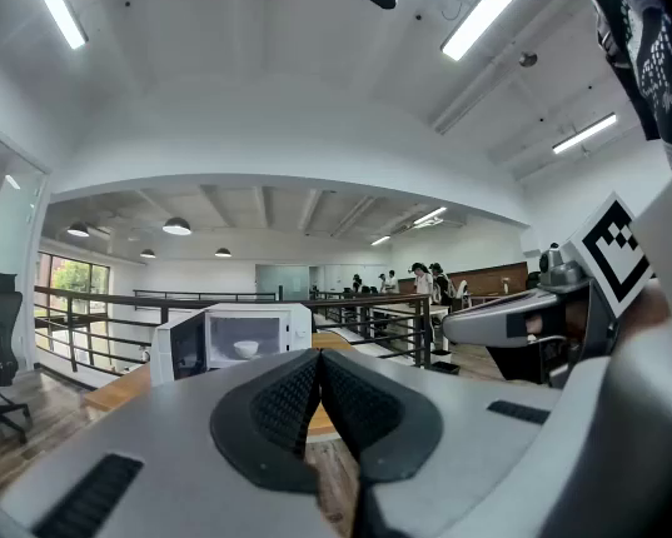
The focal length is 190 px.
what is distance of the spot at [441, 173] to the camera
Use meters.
I'd say 2.27 m.
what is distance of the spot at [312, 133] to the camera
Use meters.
I'd say 1.74 m.
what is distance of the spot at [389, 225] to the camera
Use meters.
I'd say 5.38 m.
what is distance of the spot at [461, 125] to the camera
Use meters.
I'd say 2.35 m.
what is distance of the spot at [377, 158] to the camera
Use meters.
I'd say 1.96 m.
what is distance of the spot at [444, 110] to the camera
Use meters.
I'd say 2.09 m.
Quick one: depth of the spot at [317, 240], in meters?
About 5.60 m.
